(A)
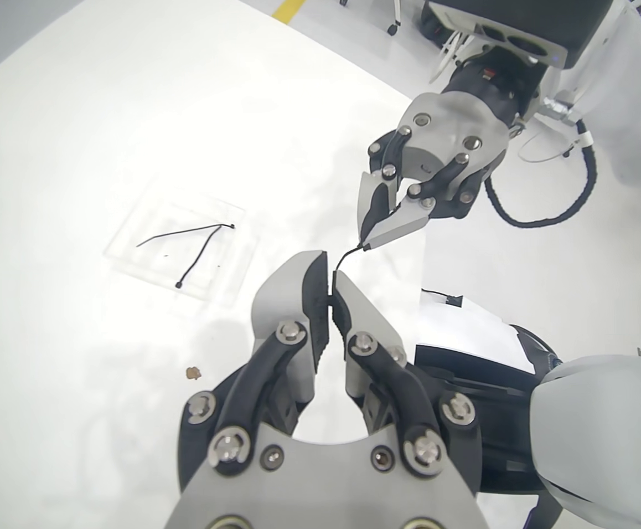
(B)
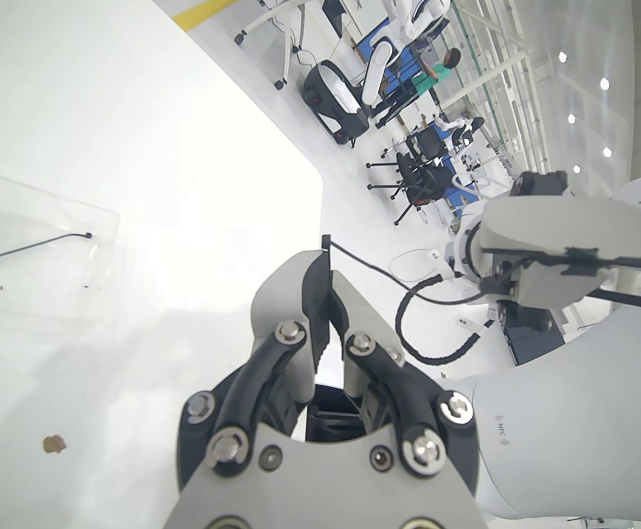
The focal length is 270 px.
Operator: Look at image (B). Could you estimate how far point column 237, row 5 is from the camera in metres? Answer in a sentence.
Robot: It's 2.104 metres away.
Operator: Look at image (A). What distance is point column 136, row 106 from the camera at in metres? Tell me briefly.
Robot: 0.320 metres or so.
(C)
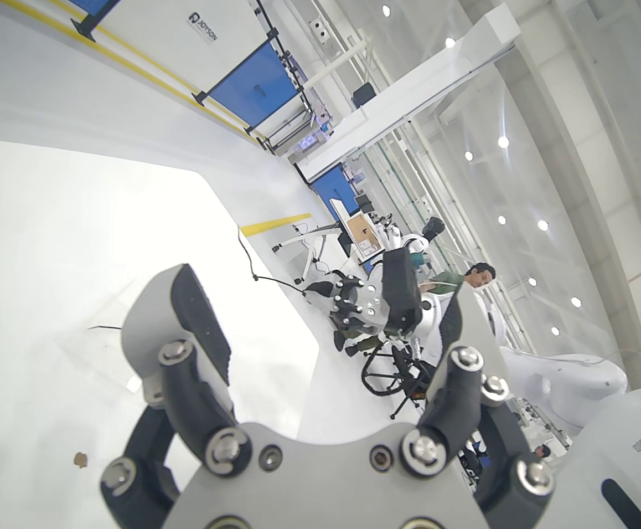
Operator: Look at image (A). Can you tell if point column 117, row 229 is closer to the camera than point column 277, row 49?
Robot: yes
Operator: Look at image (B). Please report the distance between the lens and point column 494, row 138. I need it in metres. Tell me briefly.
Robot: About 5.166 metres.
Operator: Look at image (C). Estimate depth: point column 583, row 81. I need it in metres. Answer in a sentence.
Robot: I'd estimate 2.825 metres.
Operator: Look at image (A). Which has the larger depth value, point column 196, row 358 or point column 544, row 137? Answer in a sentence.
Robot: That would be point column 544, row 137.
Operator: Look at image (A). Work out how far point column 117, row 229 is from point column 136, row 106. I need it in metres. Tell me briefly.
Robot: roughly 0.167 metres
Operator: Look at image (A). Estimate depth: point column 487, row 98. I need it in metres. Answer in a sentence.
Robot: That's 0.170 metres.
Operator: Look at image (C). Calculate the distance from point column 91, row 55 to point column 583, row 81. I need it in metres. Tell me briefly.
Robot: Approximately 4.917 metres.
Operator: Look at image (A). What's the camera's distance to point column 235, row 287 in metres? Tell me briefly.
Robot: 0.290 metres.
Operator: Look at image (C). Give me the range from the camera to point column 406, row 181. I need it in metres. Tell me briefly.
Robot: Roughly 6.009 metres from the viewpoint.
